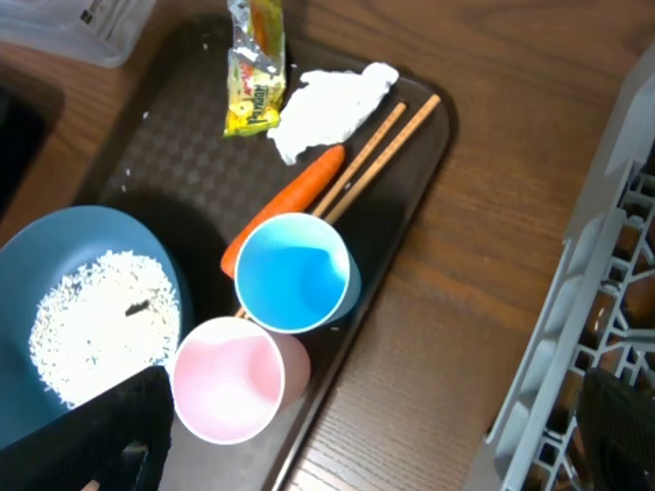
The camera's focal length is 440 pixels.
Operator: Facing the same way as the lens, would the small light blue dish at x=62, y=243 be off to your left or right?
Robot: left
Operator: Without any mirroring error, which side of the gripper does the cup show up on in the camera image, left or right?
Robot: left
